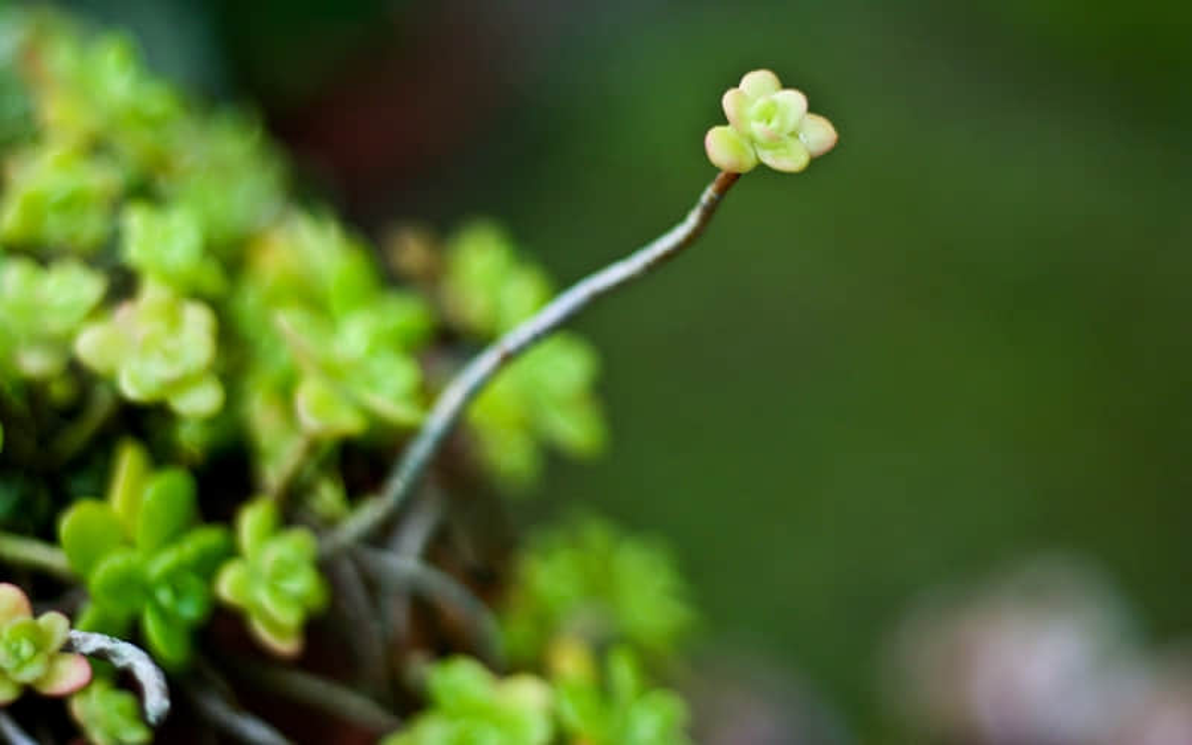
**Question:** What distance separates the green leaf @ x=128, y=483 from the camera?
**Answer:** From where the picture was taken, the green leaf @ x=128, y=483 is about 6.4 inches away.

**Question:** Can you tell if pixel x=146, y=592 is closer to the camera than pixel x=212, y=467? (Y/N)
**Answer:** Y.

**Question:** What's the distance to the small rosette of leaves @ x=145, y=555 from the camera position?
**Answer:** The photo places the small rosette of leaves @ x=145, y=555 at a depth of 6.2 inches.

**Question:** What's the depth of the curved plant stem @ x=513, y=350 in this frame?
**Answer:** The distance between the lens and the curved plant stem @ x=513, y=350 is 6.8 inches.

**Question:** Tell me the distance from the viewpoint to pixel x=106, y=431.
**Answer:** The estimated depth of pixel x=106, y=431 from the camera is 7.1 inches.

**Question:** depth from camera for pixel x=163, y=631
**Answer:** Relative to the camera, pixel x=163, y=631 sits at a depth of 6.2 inches.

